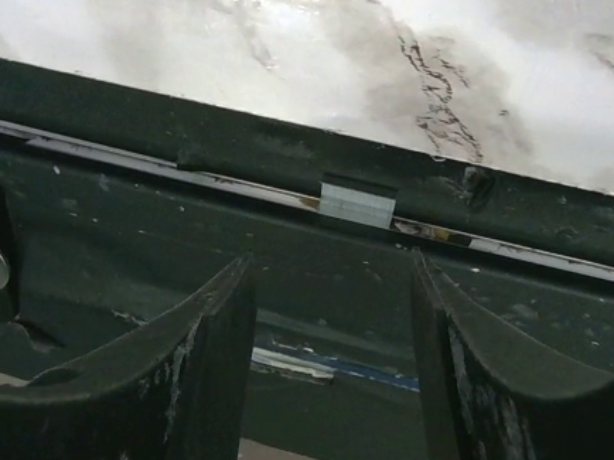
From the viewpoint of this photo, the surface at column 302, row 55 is 153 millimeters away.
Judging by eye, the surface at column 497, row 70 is 141 millimeters from the camera.
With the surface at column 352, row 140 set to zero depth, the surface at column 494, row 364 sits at -102 millimeters.
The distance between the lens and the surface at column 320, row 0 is 143 millimeters.
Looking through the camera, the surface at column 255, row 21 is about 152 millimeters away.
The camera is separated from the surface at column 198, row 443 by 98 millimeters.
